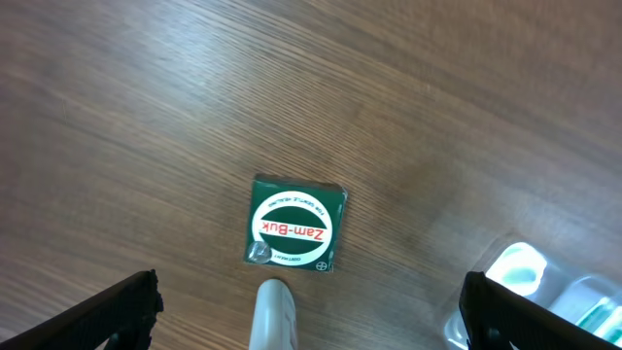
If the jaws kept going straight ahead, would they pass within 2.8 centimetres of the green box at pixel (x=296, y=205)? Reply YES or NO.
NO
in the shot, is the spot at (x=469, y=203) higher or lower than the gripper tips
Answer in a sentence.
The spot at (x=469, y=203) is higher in the shot.
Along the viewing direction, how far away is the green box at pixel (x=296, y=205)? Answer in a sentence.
In this image, the depth of the green box at pixel (x=296, y=205) is roughly 22.0 centimetres.
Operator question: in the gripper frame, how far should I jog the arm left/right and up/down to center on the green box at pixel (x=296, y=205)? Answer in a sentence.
To center the green box at pixel (x=296, y=205) on the tool axis, the gripper moves 0.9 centimetres left and 4.3 centimetres down.
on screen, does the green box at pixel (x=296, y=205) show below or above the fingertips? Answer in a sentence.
In the camera image, the green box at pixel (x=296, y=205) is above the fingertips.
